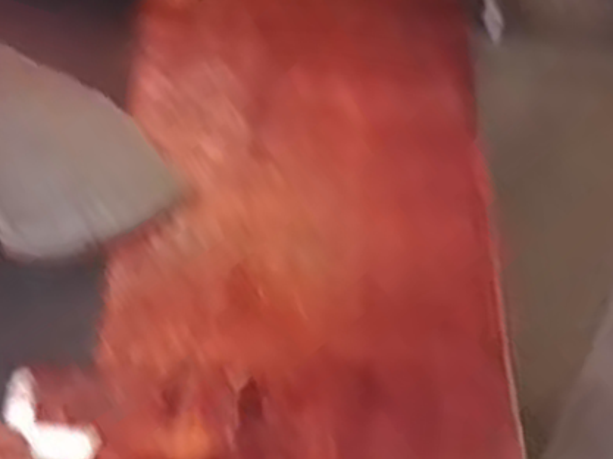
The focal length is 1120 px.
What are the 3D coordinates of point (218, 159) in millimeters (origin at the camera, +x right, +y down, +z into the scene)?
(-59, -47, 754)

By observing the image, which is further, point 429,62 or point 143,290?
point 429,62

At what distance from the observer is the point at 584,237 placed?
3.636 ft

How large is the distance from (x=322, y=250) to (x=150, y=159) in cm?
12.3

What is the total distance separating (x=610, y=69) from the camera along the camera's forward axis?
102.2 centimetres

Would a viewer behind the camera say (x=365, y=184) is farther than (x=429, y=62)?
No

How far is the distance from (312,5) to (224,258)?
305 millimetres

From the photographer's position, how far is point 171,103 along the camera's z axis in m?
0.83

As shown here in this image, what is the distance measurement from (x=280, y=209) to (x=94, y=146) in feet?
0.44

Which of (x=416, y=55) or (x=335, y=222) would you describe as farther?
(x=416, y=55)

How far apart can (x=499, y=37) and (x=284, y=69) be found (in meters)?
0.24

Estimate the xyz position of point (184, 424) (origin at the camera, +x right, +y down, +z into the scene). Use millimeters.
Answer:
(-65, 104, 594)

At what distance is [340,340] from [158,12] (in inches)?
14.19

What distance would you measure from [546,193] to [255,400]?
0.55m

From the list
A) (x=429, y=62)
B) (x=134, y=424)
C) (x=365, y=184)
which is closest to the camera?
(x=134, y=424)

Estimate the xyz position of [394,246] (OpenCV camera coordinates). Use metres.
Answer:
(0.057, 0.011, 0.726)

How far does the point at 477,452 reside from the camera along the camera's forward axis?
1.940ft

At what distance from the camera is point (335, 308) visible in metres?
0.68

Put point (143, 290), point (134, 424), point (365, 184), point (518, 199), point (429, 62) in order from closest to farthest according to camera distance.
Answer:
point (134, 424) < point (143, 290) < point (365, 184) < point (429, 62) < point (518, 199)

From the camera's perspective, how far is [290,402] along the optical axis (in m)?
0.62

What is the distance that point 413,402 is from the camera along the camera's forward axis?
0.62 metres

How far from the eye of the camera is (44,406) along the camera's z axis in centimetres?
60.6

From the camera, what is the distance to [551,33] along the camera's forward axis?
101.3 centimetres
